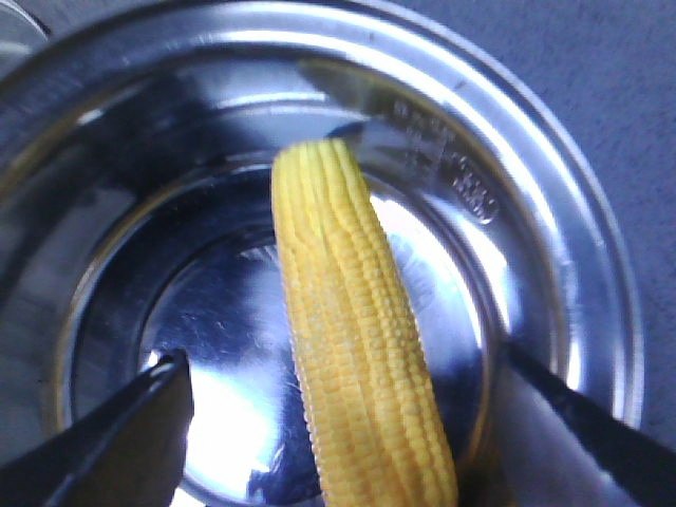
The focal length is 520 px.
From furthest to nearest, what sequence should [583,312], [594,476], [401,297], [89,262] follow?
[89,262]
[401,297]
[583,312]
[594,476]

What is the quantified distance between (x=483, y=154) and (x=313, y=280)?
2.99 inches

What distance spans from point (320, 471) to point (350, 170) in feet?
0.37

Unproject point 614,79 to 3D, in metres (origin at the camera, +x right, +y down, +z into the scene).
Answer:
(0.181, -0.108, 0.348)

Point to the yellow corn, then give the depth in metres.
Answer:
[353, 338], 0.181 metres

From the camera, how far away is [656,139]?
1.083ft

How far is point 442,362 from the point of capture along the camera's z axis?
21.9 cm

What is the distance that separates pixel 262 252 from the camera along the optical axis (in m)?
0.26

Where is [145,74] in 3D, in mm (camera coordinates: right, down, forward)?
(-78, -66, 206)

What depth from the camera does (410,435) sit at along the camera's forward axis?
0.555 feet

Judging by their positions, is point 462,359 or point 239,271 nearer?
point 462,359

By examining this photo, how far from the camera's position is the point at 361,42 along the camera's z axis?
0.19 metres

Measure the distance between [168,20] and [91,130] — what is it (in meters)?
0.05

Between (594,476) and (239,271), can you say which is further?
(239,271)

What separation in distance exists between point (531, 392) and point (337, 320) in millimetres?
98

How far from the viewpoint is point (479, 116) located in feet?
0.59

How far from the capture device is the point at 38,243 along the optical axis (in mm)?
218

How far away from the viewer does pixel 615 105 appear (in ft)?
1.12
